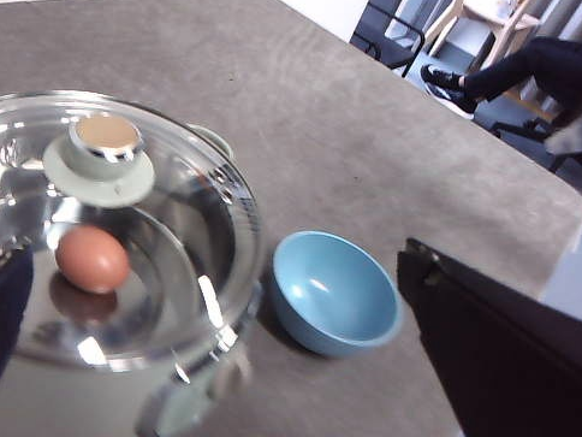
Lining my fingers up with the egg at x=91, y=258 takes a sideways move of 9.3 cm to the left.
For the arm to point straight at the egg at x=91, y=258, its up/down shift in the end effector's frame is 14.5 cm down.
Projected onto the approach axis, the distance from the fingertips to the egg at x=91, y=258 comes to 23.4 cm.
